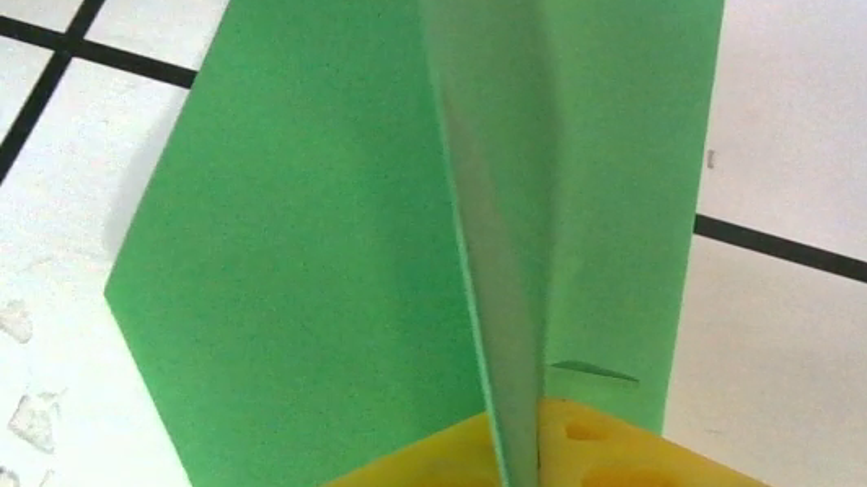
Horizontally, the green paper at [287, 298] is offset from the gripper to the left.
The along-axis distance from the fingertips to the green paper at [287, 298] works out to 23 millimeters.
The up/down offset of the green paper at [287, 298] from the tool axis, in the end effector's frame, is 8 millimeters up.
